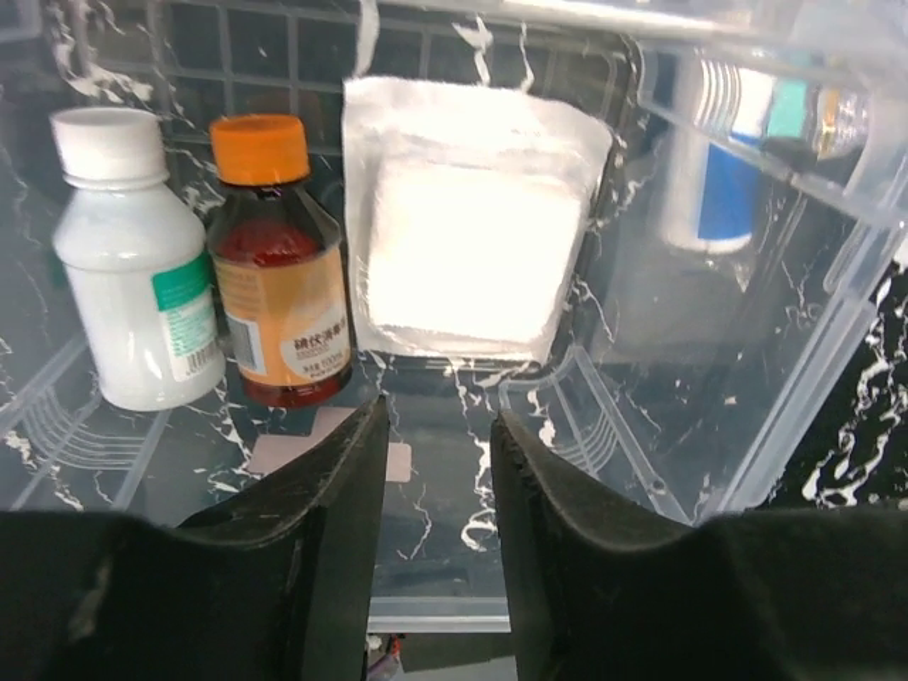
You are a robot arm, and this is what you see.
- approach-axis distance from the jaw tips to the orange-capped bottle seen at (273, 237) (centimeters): 5.8
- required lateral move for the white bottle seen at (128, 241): left
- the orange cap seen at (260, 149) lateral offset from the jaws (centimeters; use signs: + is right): -5.4
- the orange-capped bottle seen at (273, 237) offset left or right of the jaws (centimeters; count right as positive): -5.3
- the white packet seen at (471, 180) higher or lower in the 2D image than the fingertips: higher
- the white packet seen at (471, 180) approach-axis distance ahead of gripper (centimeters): 10.0
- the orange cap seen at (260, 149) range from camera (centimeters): 16.7
